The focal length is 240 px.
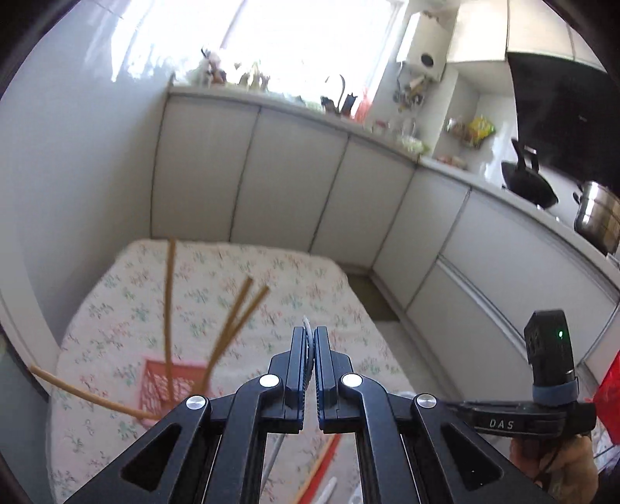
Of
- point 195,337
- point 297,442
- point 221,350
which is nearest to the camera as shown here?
point 221,350

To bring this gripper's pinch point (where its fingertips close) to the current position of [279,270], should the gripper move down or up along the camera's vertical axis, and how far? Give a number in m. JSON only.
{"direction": "up", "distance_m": 0.041}

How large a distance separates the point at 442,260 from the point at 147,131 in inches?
50.55

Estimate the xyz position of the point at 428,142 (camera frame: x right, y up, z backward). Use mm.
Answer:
(788, 878, -1299)

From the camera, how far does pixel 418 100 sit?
1296 mm

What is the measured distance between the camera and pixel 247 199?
39.11 inches

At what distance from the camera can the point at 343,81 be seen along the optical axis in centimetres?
106.8

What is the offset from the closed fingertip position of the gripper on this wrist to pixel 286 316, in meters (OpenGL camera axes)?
(-0.050, -0.054, -0.352)

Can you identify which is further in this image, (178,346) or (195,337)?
(195,337)

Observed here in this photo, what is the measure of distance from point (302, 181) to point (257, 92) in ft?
2.657

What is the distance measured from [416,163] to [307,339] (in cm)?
124.4

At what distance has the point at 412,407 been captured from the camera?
66 mm

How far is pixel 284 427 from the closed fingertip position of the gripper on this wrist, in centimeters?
6.5

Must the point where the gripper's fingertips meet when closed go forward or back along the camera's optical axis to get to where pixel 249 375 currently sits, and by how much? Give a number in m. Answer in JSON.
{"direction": "forward", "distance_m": 0.206}

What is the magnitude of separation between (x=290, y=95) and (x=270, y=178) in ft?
2.601

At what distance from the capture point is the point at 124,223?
0.644m

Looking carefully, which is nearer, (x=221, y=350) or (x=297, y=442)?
(x=221, y=350)

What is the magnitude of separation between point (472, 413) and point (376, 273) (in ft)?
4.105

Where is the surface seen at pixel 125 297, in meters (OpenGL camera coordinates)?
(-0.358, -0.047, -0.356)

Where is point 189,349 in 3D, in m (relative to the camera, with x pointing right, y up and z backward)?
(-0.197, -0.123, -0.337)

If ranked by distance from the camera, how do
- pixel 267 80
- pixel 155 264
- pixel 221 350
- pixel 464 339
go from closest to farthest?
pixel 221 350 < pixel 155 264 < pixel 464 339 < pixel 267 80

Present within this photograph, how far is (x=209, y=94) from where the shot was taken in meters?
0.679

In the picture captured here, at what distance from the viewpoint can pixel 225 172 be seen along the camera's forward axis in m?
0.898

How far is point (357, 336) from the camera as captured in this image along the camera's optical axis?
19.33 inches

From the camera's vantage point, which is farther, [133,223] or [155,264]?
[133,223]

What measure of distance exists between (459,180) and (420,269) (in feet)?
1.463

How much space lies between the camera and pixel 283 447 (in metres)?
0.253
